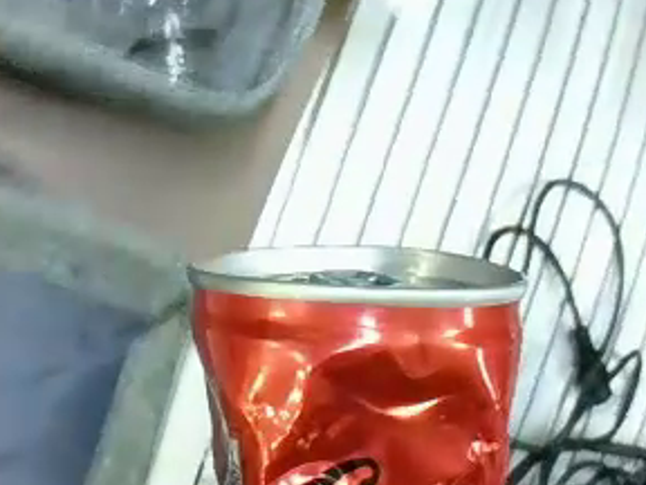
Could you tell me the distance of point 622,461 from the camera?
633mm

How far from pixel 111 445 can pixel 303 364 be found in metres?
0.289

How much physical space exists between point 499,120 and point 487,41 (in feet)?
0.201

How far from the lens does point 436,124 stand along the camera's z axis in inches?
23.44

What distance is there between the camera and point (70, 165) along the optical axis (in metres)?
0.385

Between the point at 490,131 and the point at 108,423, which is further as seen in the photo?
the point at 490,131

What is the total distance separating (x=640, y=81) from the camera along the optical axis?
0.654 m

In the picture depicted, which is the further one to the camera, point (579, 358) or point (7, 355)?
point (579, 358)

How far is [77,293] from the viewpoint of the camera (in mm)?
379

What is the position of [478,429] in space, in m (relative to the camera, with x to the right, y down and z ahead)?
(0.022, 0.025, 0.109)

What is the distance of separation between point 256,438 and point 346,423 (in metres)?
0.012

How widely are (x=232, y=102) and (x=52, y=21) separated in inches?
4.54

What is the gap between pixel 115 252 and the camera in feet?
0.969

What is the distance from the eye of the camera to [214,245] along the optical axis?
0.407 meters

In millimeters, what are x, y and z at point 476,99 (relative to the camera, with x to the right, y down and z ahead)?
(116, -109, 605)

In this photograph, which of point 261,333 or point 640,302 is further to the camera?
point 640,302

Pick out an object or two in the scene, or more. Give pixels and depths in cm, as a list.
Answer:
- red can [357, 445]: 10.7 cm

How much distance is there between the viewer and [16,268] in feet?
1.211
